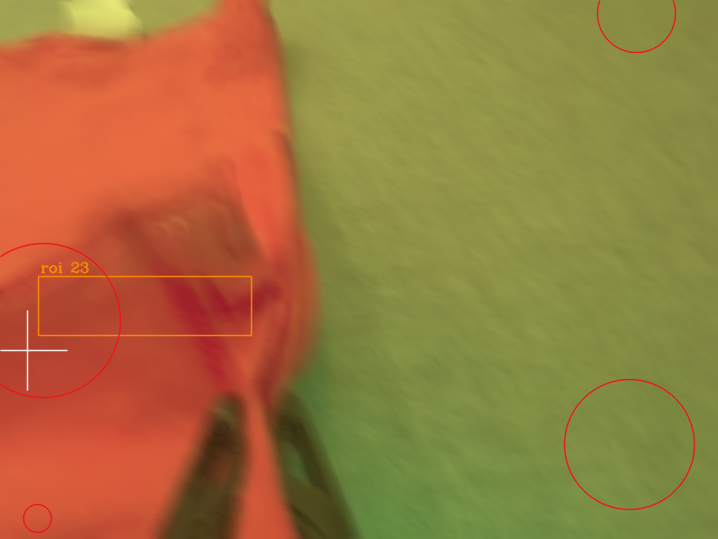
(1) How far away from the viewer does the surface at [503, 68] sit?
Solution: 230 millimetres
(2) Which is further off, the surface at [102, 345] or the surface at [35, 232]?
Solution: the surface at [35, 232]
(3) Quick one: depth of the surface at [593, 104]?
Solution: 220 millimetres
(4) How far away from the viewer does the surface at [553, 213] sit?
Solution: 184 millimetres
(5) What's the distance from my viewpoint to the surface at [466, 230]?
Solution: 177 millimetres
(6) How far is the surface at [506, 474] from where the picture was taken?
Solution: 133 millimetres
